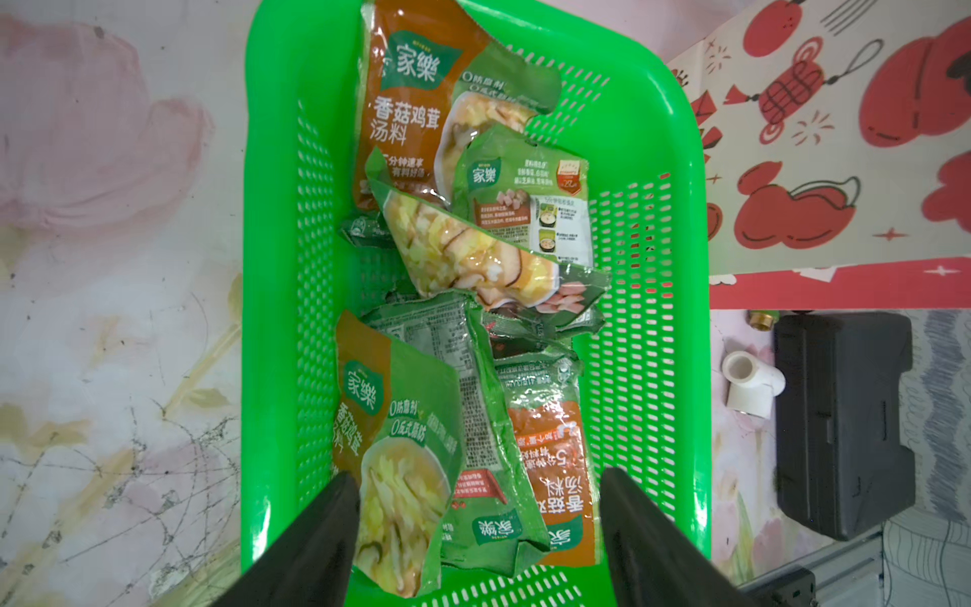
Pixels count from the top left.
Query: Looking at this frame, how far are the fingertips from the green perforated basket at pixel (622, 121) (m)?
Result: 0.248 m from the fingertips.
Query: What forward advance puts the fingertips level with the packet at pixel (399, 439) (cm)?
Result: Something like 5.0 cm.
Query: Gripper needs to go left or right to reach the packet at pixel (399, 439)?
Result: Left, I think.
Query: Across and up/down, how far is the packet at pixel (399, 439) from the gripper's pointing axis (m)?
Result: Move the gripper 0.037 m to the left and 0.038 m down.
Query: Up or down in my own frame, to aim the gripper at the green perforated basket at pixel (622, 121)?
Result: Shift up.
